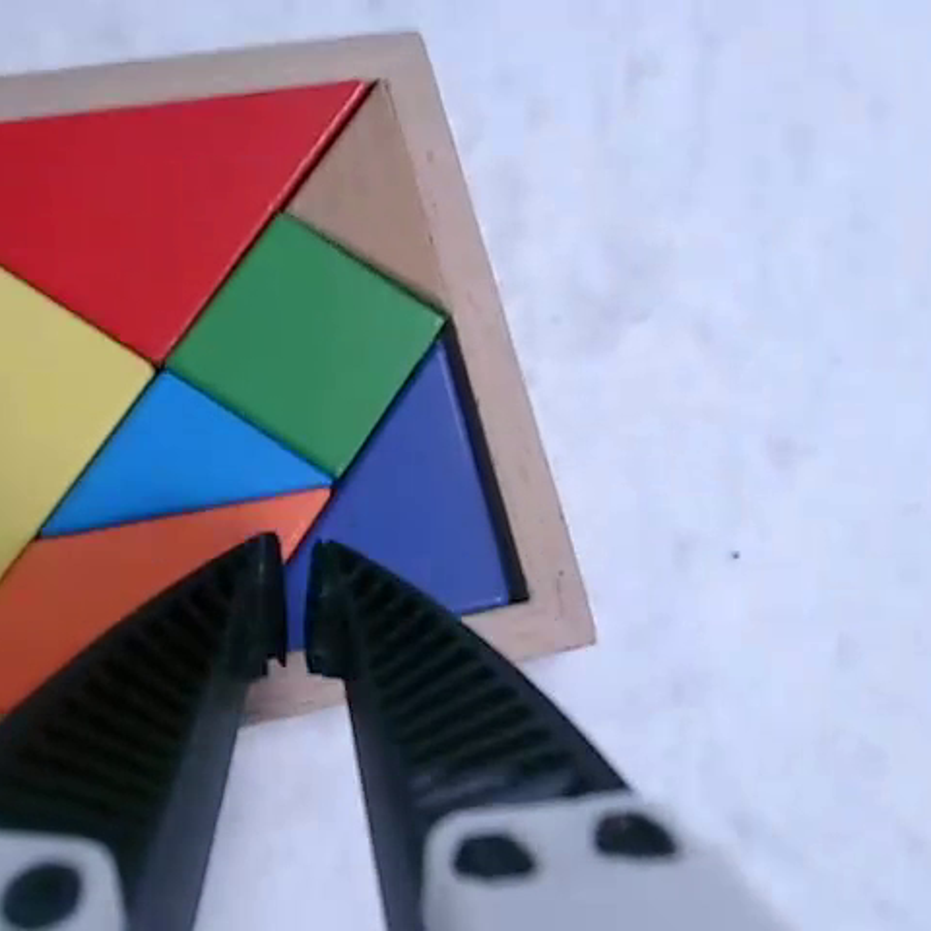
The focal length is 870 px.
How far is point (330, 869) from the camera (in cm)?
13.7
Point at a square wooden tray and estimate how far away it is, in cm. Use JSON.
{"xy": [105, 84], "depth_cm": 15.9}
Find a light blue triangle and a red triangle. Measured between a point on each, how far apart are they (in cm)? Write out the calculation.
Light blue triangle: at (185, 456), depth ~ 14.1 cm
Red triangle: at (105, 196), depth ~ 15.2 cm
Difference in the image plane ~ 4.8 cm
Depth difference = 15.2 - 14.1 = 1.1 cm
Straight-line distance = sqrt(difference in the image plane**2 + depth difference**2) = sqrt(4.8**2 + 1.1**2) = 4.9 cm
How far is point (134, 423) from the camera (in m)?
0.142
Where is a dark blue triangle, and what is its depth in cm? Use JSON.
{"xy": [414, 485], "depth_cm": 14.4}
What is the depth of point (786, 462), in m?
0.161
